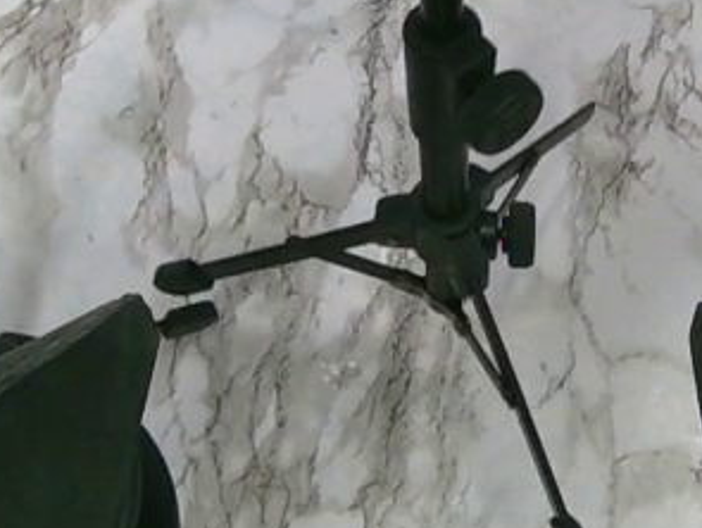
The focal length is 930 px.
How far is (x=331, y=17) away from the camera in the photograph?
1.468ft

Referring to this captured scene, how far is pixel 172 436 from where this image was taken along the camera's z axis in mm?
385

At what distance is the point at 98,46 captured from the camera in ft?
1.460

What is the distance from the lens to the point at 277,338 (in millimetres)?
396

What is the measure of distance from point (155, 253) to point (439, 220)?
0.562 feet

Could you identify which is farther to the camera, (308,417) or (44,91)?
(44,91)

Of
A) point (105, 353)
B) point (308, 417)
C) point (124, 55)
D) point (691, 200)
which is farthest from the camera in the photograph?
point (124, 55)

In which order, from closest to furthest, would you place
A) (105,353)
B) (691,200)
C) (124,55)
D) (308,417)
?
(105,353), (308,417), (691,200), (124,55)

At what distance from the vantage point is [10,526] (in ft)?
0.355

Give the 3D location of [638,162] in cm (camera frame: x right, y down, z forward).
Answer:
(13.4, -4.7, 41.9)

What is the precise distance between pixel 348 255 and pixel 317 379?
2.05 inches

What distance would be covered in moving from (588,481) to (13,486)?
30.2 cm

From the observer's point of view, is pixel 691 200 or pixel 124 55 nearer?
pixel 691 200

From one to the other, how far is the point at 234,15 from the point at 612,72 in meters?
0.184

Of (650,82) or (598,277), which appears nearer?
(598,277)

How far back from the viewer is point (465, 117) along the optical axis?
21.4cm

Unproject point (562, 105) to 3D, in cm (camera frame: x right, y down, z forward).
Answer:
(10.0, -7.5, 42.9)

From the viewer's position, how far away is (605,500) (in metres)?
0.370

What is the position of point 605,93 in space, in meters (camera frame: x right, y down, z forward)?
(0.122, -0.081, 0.431)

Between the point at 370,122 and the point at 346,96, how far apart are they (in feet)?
0.058

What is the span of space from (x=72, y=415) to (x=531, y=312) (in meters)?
0.295

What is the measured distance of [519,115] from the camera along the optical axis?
0.216 m

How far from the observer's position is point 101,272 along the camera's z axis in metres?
0.408
